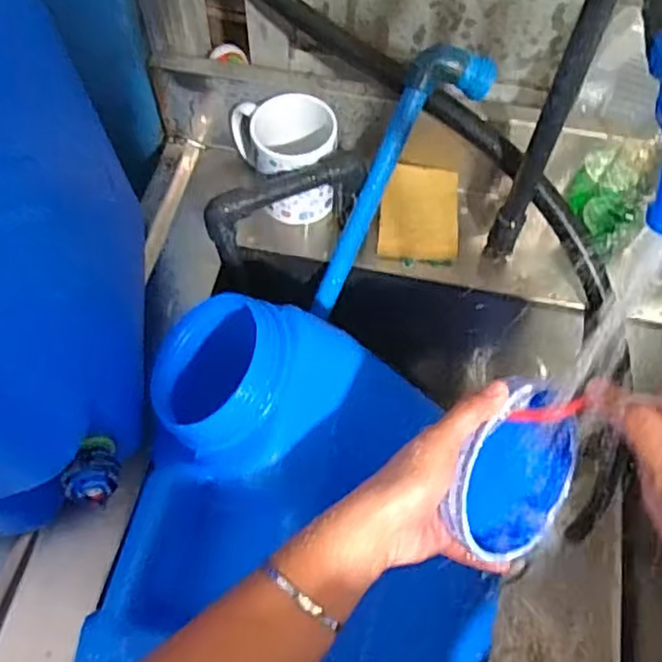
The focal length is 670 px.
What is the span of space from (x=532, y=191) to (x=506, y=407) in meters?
0.243

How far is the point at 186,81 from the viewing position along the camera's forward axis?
2.139ft

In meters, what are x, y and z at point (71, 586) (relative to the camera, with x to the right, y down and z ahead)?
(-0.198, 0.195, 0.511)

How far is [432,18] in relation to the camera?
68.9 centimetres

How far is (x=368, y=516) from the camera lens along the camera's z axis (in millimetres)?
380

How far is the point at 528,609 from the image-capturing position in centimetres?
82.3

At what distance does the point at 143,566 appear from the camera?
43.9cm

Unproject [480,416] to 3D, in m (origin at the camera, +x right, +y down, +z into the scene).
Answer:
(0.090, 0.051, 0.402)

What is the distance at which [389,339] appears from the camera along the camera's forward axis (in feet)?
2.644

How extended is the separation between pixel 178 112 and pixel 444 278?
0.321 metres

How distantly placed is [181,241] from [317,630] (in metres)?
0.428

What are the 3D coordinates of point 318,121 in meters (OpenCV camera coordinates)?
(-0.012, -0.192, 0.615)

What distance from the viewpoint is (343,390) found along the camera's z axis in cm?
50.0

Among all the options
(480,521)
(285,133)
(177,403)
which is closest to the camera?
(480,521)

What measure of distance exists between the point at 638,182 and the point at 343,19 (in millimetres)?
356

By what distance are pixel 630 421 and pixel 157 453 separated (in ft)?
1.153

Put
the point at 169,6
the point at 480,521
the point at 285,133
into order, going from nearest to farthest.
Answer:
1. the point at 480,521
2. the point at 285,133
3. the point at 169,6

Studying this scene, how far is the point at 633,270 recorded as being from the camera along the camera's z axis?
24.47 inches

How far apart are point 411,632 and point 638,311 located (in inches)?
14.31

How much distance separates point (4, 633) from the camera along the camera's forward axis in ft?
1.598

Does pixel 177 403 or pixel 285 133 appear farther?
pixel 285 133

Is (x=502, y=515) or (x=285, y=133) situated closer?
(x=502, y=515)

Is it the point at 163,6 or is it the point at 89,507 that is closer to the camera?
the point at 89,507
